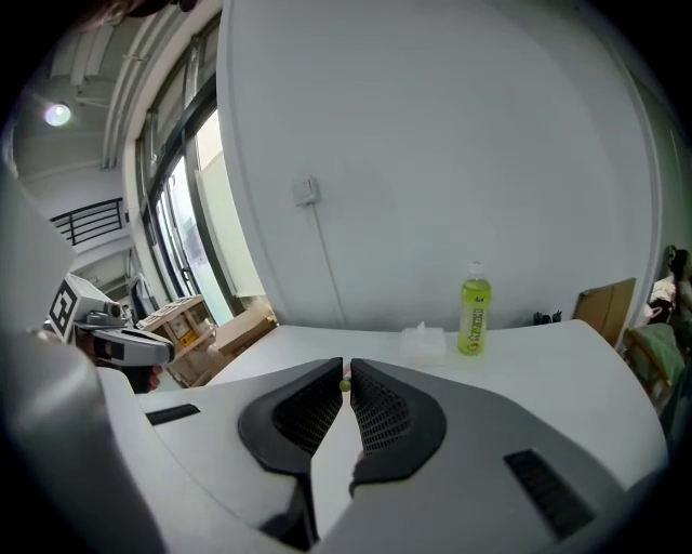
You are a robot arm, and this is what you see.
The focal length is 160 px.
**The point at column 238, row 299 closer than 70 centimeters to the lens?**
no

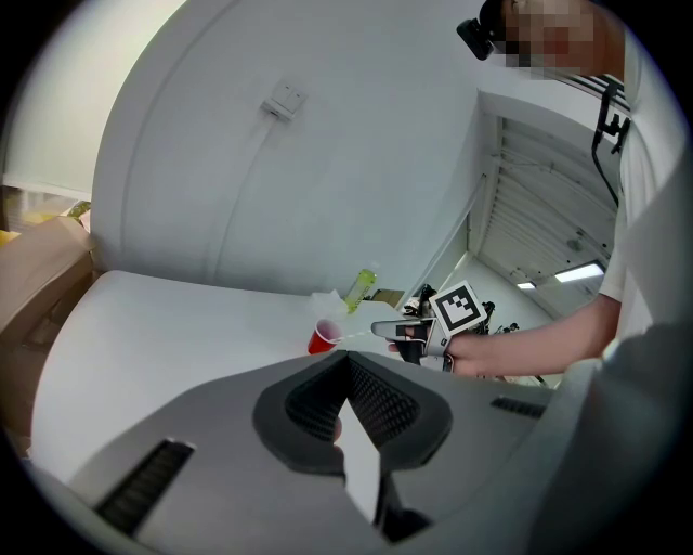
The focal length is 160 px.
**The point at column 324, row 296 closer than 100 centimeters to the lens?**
yes

